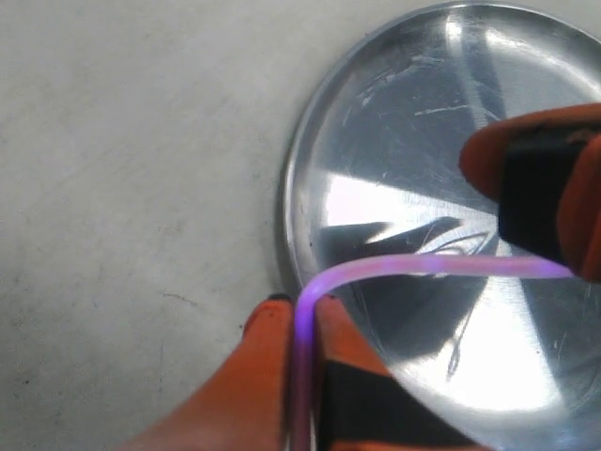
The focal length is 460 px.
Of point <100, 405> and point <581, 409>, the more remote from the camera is point <581, 409>.
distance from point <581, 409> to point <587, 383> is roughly 1.5 centimetres
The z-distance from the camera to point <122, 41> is 25.4 centimetres.
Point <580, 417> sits 25.8 centimetres from the camera.
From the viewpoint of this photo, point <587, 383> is 26.5 centimetres away.
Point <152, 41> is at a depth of 25.7 centimetres.
